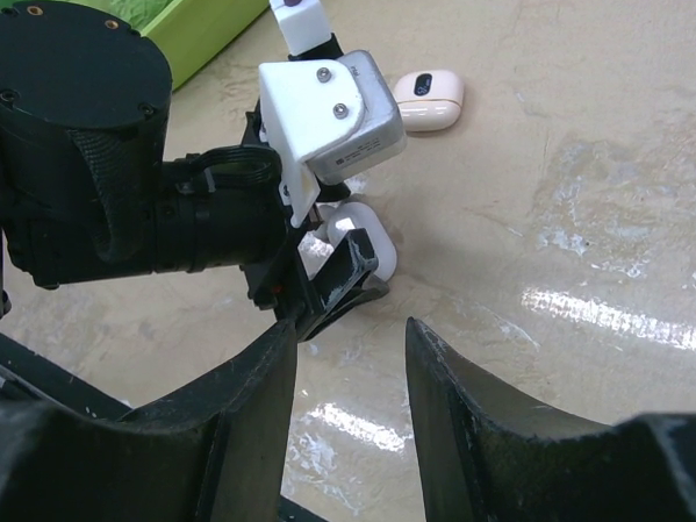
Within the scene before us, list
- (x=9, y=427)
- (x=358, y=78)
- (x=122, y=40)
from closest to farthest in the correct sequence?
(x=9, y=427) < (x=122, y=40) < (x=358, y=78)

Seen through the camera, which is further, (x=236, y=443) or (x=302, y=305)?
(x=302, y=305)

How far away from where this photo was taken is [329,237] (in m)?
0.357

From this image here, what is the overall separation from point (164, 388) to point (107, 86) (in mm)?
319

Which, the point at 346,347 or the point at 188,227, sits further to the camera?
the point at 346,347

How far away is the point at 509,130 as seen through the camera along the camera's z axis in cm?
32.0

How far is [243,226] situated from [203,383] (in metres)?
0.144

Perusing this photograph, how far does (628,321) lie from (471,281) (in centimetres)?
9.5

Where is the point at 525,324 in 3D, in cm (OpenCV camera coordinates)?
(11.2, 4.0, 28.5)

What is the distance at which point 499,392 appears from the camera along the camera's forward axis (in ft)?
0.277

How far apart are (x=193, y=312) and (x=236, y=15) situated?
0.283 metres

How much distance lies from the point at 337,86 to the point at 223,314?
0.865 feet

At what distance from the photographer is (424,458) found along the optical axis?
106 mm

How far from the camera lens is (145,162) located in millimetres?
162

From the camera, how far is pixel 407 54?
375 mm

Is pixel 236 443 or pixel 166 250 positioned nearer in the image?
pixel 236 443

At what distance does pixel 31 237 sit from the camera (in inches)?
7.20

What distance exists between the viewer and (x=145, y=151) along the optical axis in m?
0.158

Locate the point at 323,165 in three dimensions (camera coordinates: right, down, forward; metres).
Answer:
(-0.010, -0.039, 0.188)

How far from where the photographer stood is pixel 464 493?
6.9 centimetres

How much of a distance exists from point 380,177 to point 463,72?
100 mm

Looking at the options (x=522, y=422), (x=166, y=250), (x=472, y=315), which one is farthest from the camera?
(x=472, y=315)

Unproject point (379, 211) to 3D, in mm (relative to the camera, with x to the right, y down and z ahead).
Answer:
(24, -38, 352)
